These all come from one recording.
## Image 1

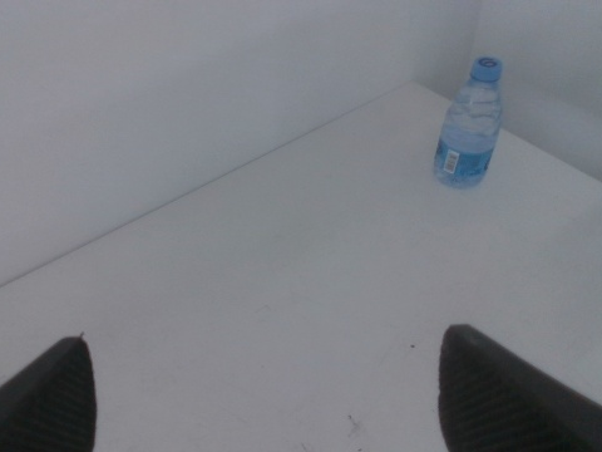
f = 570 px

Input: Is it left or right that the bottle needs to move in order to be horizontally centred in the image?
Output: left
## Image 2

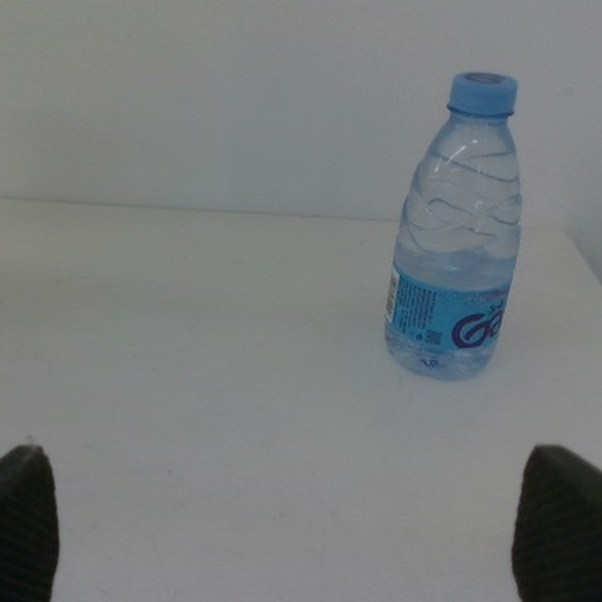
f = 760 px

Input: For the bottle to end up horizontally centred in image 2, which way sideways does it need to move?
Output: left
